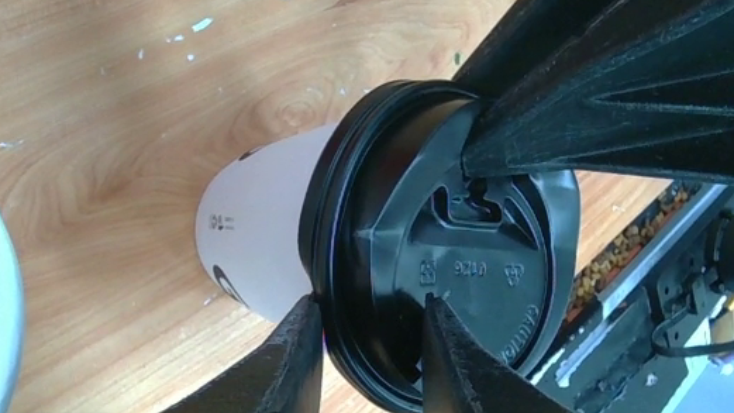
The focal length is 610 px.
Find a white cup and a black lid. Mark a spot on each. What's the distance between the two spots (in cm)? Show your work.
White cup: pixel (250, 210), depth ≈ 18.7 cm
Black lid: pixel (414, 231), depth ≈ 14.8 cm
Gap across the image ≈ 4.9 cm
Depth gap = 18.7 − 14.8 = 3.9 cm
Total distance = √(gap across the image² + depth gap²) = √(4.9² + 3.9²) = 6.3 cm
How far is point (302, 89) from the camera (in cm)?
25.5
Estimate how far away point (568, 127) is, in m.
0.14
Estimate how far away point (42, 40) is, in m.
0.20
